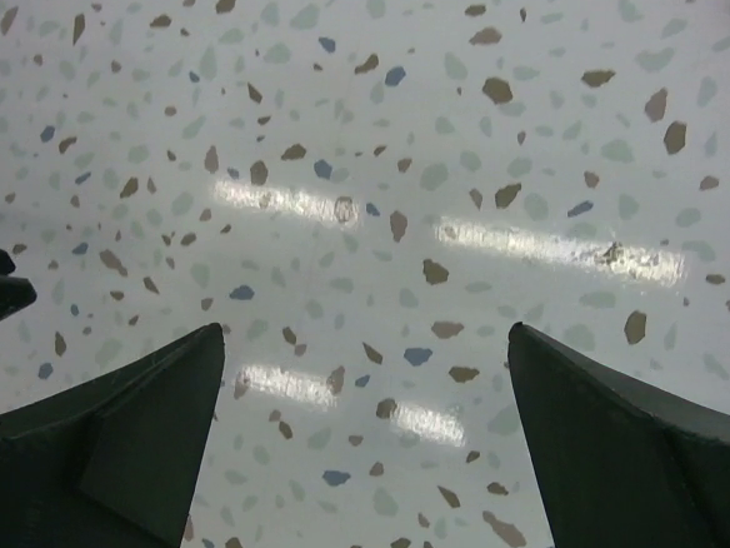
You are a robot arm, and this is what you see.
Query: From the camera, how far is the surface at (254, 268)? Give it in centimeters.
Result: 36.0 centimeters.
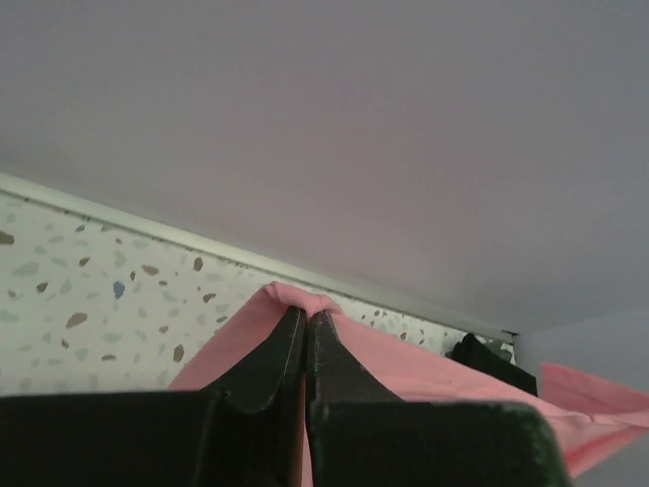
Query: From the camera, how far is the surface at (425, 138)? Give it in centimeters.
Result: 38.4 centimeters.
